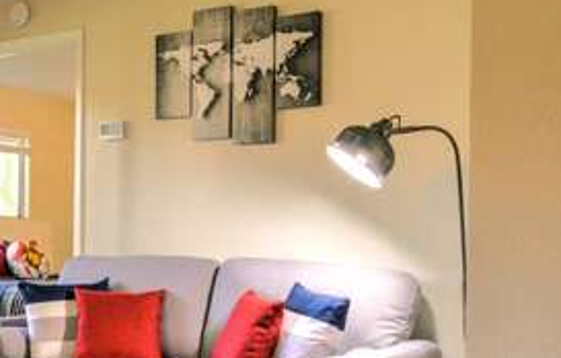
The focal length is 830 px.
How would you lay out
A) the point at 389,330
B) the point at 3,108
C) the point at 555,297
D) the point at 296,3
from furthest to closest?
the point at 3,108
the point at 296,3
the point at 389,330
the point at 555,297

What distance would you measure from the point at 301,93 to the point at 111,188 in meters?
1.16

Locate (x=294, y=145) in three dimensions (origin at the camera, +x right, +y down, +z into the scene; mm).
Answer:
(58, -153, 3934)

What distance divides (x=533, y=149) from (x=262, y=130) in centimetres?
172

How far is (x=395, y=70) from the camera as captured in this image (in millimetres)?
3756

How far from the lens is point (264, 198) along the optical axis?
398 cm

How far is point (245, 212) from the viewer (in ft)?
13.2

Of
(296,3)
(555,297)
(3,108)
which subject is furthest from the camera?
(3,108)

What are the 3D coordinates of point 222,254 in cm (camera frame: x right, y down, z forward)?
(-28, 37, 407)

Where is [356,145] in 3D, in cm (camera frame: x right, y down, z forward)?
(27, -12, 311)

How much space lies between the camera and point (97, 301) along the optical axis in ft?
12.0

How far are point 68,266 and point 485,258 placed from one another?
2.36 metres

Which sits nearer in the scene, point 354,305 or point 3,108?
point 354,305

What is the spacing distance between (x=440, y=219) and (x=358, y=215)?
360mm

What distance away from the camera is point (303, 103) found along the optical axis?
3913 millimetres

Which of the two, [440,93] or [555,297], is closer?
[555,297]

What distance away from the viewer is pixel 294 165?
3925mm

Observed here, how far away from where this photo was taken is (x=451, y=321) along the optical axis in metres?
3.55

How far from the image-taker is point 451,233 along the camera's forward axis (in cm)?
359

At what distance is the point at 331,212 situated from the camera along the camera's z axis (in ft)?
12.6

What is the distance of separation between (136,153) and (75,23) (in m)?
0.85

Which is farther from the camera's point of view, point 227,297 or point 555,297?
point 227,297

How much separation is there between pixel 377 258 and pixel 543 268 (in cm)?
133
